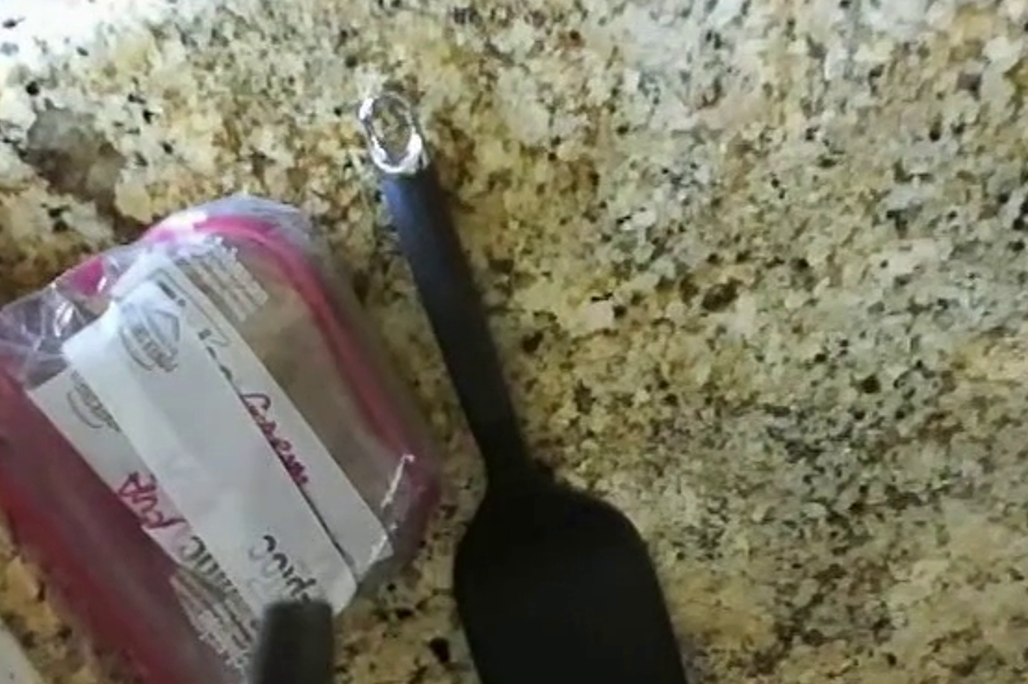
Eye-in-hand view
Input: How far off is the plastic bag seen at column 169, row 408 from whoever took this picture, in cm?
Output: approximately 49.4 centimeters
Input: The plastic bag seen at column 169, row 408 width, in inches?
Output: approximately 6.1 inches
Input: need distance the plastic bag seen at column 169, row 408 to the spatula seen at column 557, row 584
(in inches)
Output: approximately 8.5 inches
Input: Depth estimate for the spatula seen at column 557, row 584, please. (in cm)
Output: approximately 63.3 centimeters
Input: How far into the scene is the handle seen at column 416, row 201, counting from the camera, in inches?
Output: approximately 20.5 inches
